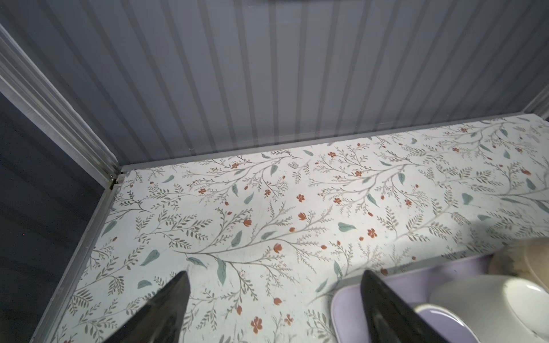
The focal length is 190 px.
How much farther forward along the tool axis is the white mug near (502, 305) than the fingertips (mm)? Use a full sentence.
The remaining forward travel before the fingers are even with the white mug near (502, 305) is 51 mm.
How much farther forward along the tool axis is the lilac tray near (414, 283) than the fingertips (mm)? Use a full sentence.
The remaining forward travel before the fingers are even with the lilac tray near (414, 283) is 126 mm.
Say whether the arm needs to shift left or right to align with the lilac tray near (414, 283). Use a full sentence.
From the hand's current position, the lilac tray near (414, 283) is to the right.
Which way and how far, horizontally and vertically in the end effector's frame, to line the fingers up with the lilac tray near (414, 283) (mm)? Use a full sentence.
The in-plane displacement from the gripper axis to the lilac tray near (414, 283) amounts to 215 mm right and 186 mm down.
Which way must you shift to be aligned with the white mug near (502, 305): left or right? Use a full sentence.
The lateral correction needed for the white mug near (502, 305) is to the right.
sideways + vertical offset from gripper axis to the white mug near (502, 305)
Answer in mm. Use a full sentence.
The in-plane displacement from the gripper axis to the white mug near (502, 305) amounts to 228 mm right and 109 mm down.
